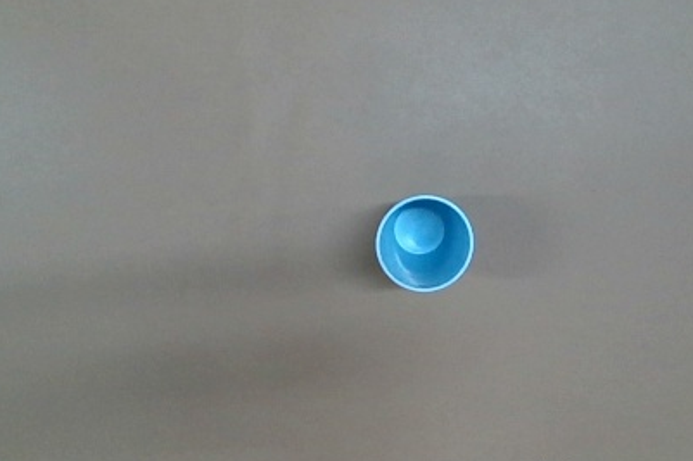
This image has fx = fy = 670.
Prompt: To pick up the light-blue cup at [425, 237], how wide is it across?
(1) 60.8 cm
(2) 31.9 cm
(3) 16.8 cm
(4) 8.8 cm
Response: (4) 8.8 cm

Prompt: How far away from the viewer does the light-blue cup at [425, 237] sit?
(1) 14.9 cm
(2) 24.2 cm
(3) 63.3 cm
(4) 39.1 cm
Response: (3) 63.3 cm

